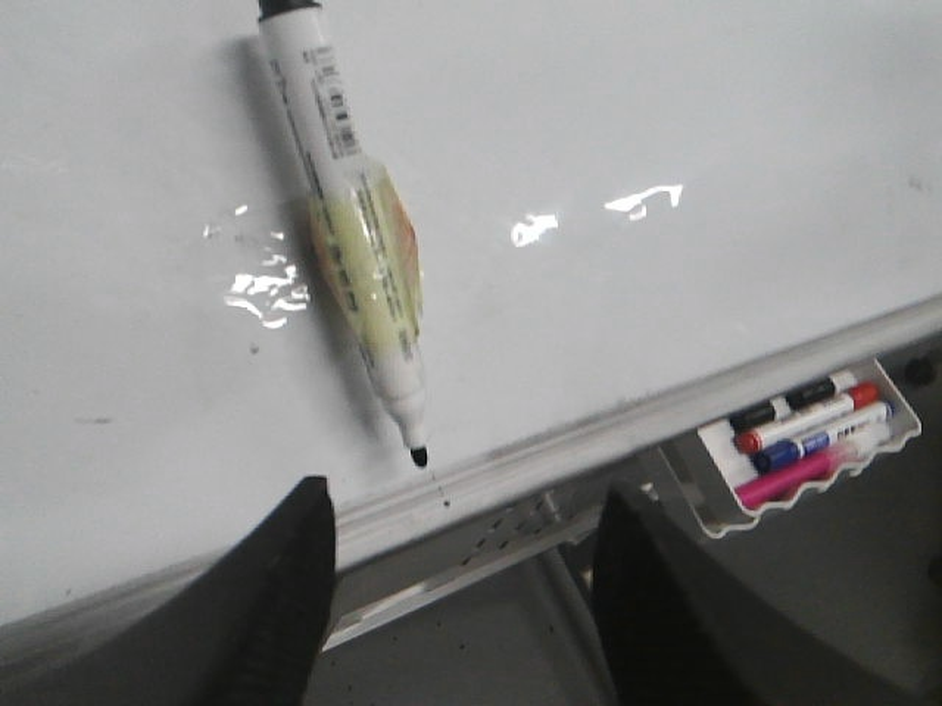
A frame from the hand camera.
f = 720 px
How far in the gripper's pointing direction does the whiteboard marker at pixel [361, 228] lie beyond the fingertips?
9.0 cm

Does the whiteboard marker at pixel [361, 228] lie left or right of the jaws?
left

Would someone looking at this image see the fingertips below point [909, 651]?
no

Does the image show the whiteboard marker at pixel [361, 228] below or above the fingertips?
above

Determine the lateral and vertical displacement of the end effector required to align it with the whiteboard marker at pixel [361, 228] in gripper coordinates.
2.7 cm to the left, 2.8 cm up

